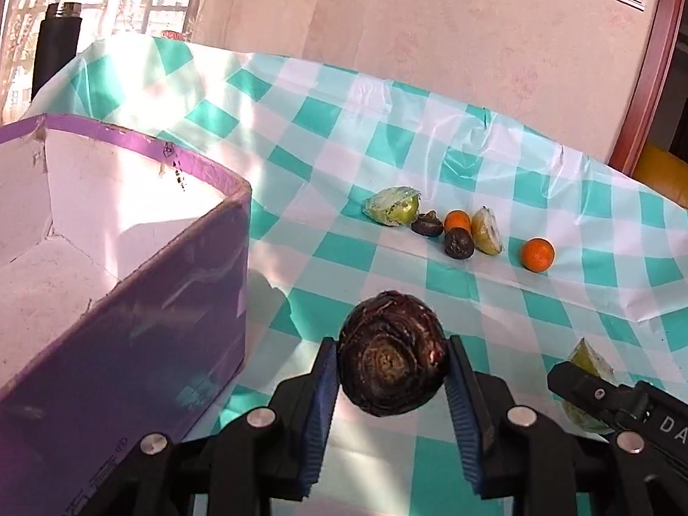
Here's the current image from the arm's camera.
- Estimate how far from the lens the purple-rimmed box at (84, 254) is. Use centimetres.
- 23.3 centimetres
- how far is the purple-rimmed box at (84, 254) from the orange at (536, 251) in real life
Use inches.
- 19.4 inches
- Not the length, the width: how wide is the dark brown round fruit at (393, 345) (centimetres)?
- 3.3 centimetres
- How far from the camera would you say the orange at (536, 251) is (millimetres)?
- 443 millimetres
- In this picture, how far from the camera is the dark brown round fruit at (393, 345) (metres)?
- 0.106 metres
